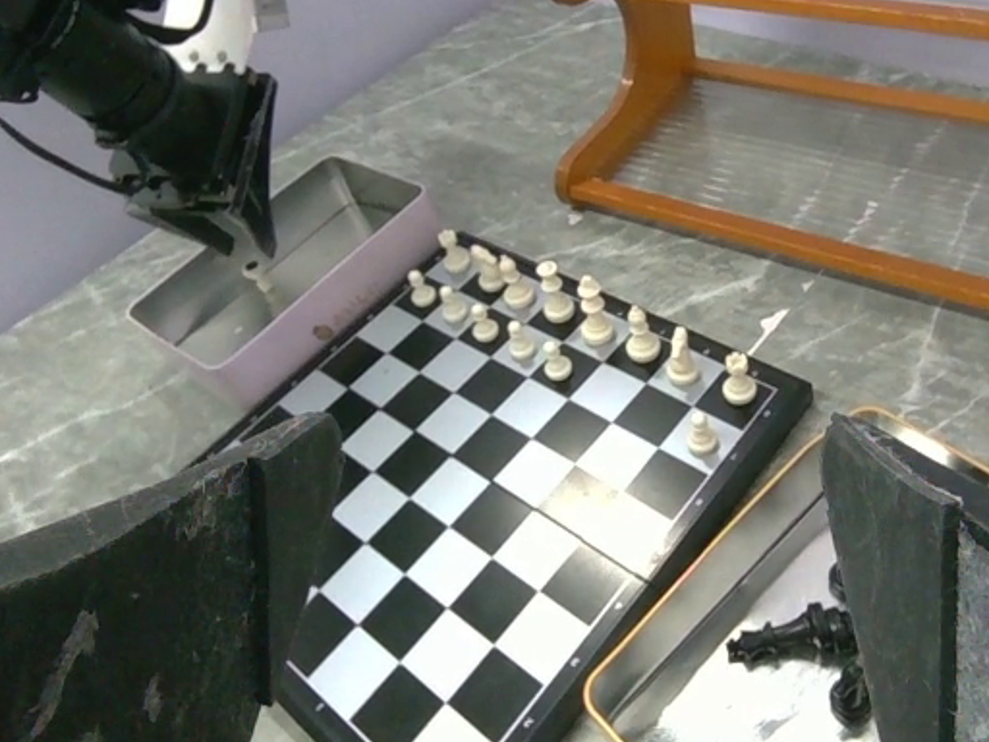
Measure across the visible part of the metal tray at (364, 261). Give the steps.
True size ~ 19.4 cm
Opposite edges: (185, 362), (398, 180)
Size in the image = sqrt((398 - 185)**2 + (362 - 180)**2) = 280 px
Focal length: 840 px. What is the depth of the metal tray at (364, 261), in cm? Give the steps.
Distance = focal length * true size / size in the image = 840 * 19.4 / 280 = 58.2 cm
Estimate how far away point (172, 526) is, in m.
0.094
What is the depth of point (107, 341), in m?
0.613
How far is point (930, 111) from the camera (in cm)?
60.5
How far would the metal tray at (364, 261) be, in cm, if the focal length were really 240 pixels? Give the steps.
Distance = focal length * true size / size in the image = 240 * 19.4 / 280 = 16.6 cm
